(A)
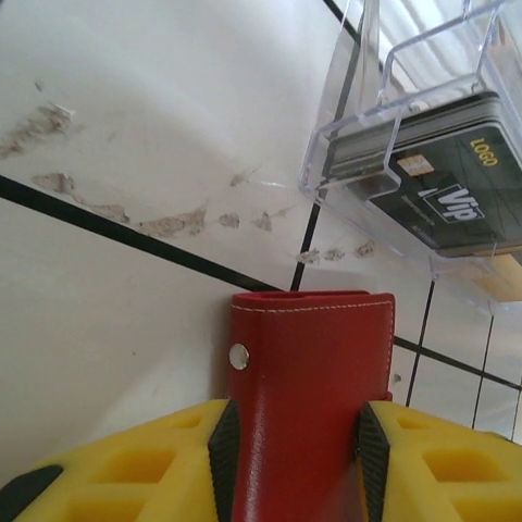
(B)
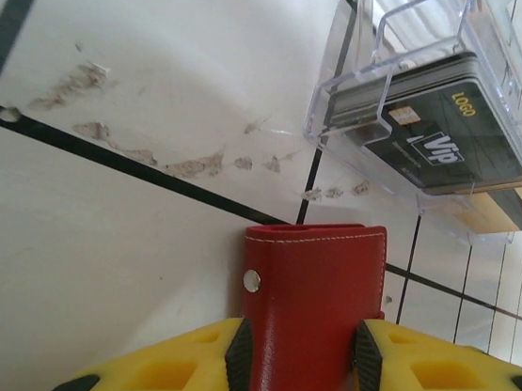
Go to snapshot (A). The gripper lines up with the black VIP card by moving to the right.
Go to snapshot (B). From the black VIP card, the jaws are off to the left as seen in the photo.
